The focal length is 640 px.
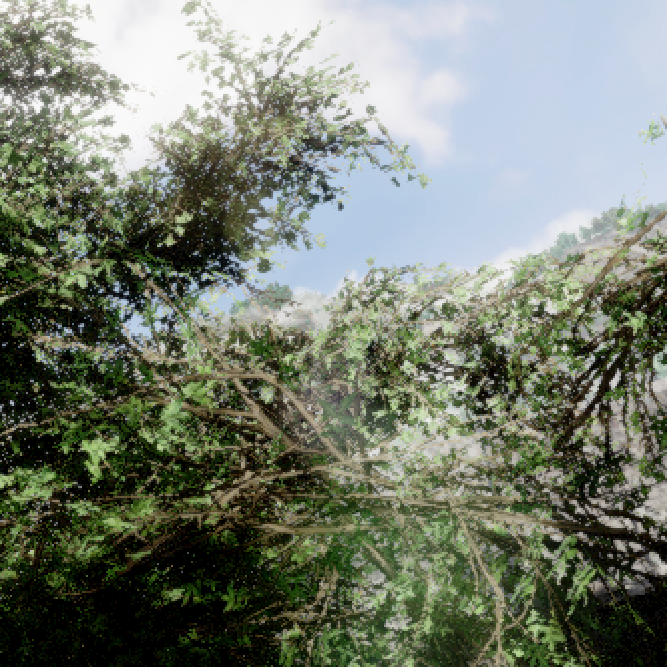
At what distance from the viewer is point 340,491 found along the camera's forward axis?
105 inches

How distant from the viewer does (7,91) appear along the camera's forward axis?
6050mm

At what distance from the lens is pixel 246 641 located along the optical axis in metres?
2.04

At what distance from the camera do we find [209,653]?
196cm

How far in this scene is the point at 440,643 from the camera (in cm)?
210

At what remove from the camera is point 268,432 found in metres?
2.61

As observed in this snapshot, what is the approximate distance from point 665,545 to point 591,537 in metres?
0.24

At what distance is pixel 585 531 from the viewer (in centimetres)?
214

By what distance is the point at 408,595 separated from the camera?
1.97m

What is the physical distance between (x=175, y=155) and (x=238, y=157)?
66cm

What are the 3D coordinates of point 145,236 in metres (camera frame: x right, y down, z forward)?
(-1.63, -0.85, 5.43)

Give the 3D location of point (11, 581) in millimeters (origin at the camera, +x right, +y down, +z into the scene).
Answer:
(-819, 624, 1600)

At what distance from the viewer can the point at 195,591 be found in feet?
6.30

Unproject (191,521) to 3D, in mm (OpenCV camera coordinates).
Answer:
(-416, 540, 1857)
